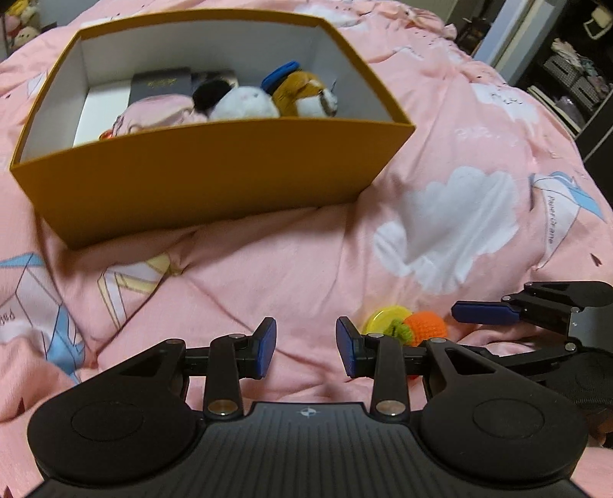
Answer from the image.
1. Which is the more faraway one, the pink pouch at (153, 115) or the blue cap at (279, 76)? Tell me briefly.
I'd go with the blue cap.
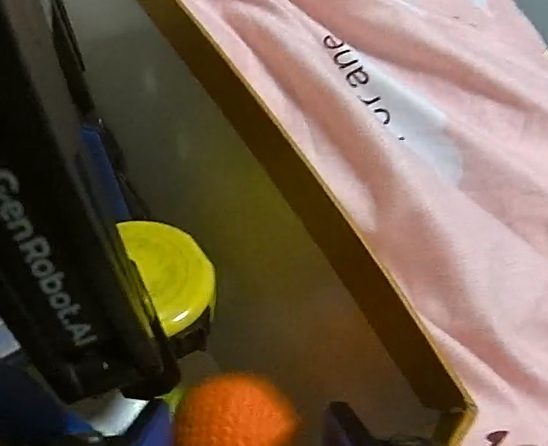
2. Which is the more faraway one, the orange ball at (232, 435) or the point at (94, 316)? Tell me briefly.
I'd go with the orange ball at (232, 435).
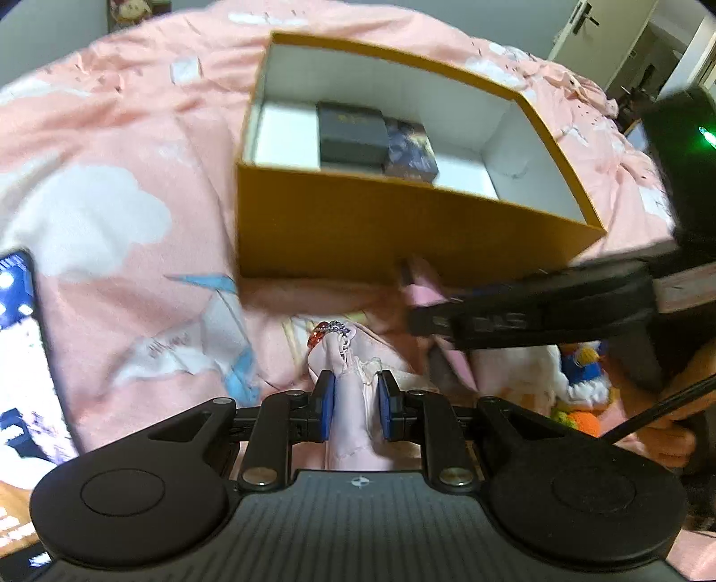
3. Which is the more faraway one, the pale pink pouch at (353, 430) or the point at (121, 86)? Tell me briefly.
I'd go with the point at (121, 86).
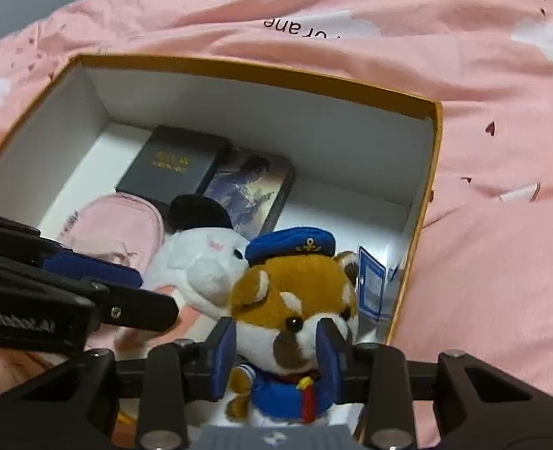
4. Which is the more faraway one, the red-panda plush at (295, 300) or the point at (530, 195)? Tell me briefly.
I'd go with the point at (530, 195).
